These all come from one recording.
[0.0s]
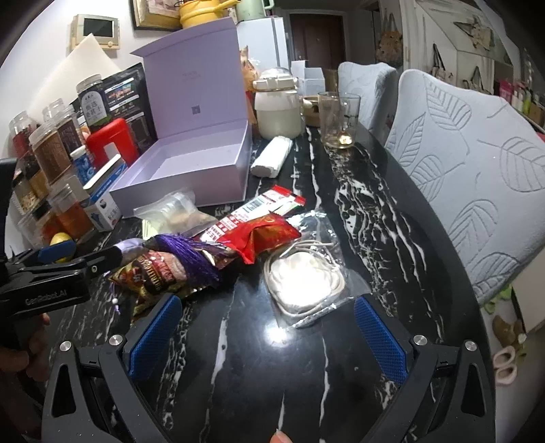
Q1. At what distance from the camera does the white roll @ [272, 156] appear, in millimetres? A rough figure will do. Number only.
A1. 335

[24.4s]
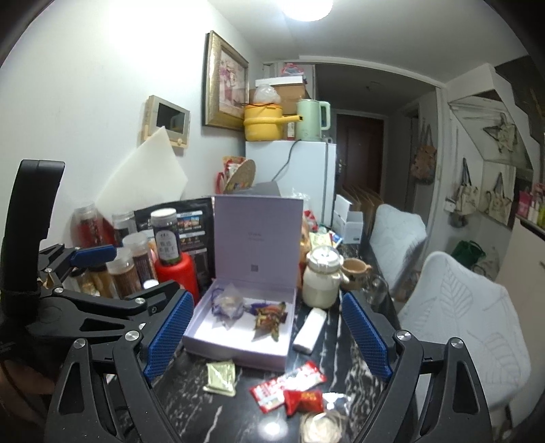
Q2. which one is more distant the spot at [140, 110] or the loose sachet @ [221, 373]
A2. spot at [140, 110]

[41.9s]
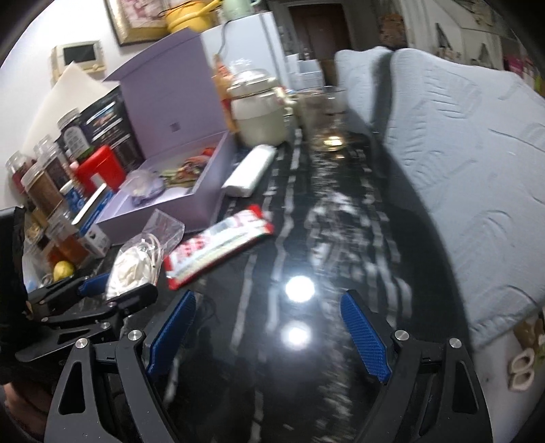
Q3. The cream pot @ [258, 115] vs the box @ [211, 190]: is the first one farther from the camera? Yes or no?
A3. Yes

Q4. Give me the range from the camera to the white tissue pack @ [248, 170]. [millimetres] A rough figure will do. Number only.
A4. 317

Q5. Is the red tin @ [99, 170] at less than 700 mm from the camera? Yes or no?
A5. Yes

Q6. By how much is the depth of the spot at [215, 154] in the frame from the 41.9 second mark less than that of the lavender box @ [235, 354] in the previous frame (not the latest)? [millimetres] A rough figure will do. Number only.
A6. 46

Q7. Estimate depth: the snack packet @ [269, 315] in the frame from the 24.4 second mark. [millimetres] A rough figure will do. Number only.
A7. 436

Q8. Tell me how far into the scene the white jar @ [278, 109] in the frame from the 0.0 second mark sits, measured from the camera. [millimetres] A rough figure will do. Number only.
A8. 363

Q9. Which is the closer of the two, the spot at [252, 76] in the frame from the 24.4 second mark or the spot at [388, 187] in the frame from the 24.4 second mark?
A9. spot at [252, 76] in the frame from the 24.4 second mark

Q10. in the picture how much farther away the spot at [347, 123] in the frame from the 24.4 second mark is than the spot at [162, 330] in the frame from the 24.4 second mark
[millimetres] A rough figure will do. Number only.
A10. 3243

